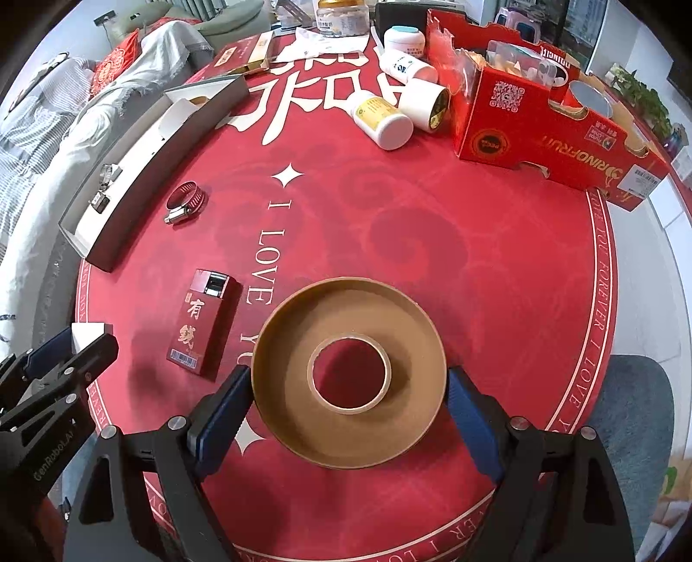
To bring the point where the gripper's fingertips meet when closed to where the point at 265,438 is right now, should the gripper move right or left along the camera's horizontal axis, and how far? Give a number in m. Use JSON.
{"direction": "left", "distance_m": 0.050}

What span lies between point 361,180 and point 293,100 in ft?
0.546

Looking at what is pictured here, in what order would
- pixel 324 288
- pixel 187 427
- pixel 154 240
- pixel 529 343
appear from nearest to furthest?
pixel 187 427, pixel 324 288, pixel 529 343, pixel 154 240

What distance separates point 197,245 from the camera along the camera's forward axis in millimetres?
184

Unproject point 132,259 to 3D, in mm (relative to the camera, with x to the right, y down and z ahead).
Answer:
(-205, -34, 190)

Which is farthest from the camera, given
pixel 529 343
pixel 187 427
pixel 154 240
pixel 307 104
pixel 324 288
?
pixel 307 104

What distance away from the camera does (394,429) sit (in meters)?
0.100

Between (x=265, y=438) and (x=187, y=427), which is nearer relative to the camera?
(x=187, y=427)

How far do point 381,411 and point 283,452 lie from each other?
0.239 ft

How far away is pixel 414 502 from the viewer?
0.382 ft

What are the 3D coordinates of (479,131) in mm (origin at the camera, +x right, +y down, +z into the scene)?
(99, -125, 156)

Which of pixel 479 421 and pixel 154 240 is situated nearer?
pixel 479 421

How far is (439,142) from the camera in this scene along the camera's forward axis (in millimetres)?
200

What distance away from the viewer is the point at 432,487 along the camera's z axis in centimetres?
11.9

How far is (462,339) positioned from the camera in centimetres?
14.6

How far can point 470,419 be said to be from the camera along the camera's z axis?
0.261ft

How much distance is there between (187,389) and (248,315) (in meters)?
0.069

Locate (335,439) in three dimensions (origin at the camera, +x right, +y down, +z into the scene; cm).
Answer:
(-0.6, 6.0, 10.0)

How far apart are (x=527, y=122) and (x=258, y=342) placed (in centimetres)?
22.7

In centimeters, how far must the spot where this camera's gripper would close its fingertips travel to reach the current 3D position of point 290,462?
7.0

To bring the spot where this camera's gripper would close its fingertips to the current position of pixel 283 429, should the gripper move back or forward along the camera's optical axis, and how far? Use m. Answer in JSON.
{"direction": "back", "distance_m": 0.029}

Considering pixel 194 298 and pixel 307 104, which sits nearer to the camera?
pixel 194 298

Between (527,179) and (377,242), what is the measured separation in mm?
155

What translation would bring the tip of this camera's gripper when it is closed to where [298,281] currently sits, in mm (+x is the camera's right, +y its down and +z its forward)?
(-33, -46, 37)

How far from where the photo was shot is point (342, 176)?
19.2 centimetres

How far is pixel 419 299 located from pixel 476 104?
0.144 metres

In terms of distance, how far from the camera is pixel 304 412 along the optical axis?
0.104 m
